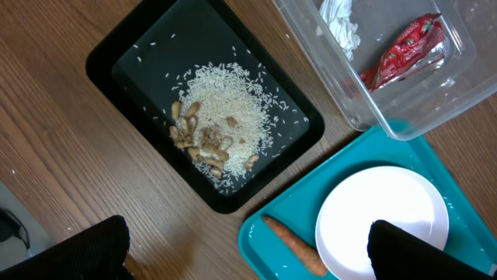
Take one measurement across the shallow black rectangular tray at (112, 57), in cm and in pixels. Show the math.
Real size ~ 19.9 cm
Edges: (151, 143), (260, 43)
Size in the image = sqrt((260 - 151)**2 + (143 - 43)**2) = 148 px
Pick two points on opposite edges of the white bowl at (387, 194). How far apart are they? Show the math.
Real size ~ 18.6 cm
Edges: (317, 246), (439, 194)
Size in the image = sqrt((439 - 317)**2 + (246 - 194)**2) = 133 px
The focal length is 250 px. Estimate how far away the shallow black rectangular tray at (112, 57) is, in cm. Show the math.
Depth = focal length * real size / size in the image = 250 * 19.9 / 148 = 33.6 cm
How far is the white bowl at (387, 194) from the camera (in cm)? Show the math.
Depth = focal length * real size / size in the image = 250 * 18.6 / 133 = 35.0 cm
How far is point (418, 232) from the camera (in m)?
0.367
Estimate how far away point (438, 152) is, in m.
0.360
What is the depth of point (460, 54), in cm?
33.5
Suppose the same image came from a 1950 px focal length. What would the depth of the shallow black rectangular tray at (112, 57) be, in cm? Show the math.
Depth = focal length * real size / size in the image = 1950 * 19.9 / 148 = 262.2 cm
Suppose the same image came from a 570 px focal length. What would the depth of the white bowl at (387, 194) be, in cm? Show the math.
Depth = focal length * real size / size in the image = 570 * 18.6 / 133 = 79.7 cm
